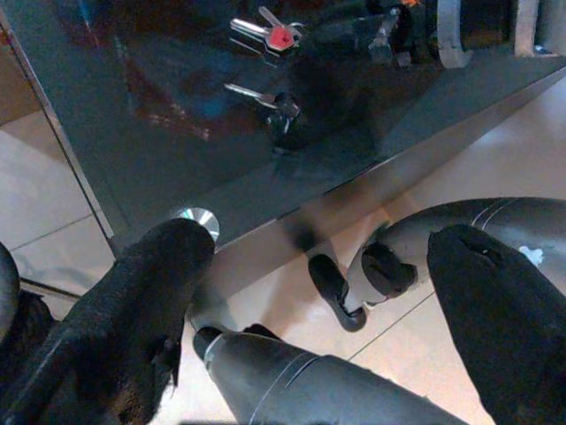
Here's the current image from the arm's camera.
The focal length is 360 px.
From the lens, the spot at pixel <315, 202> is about 25.9 centimeters away.
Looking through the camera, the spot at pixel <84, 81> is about 23.6 centimeters away.
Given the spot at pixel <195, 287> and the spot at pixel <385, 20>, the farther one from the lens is the spot at pixel <385, 20>.
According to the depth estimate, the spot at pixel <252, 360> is 29.4 centimeters from the camera.
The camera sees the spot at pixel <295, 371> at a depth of 24.9 centimeters.
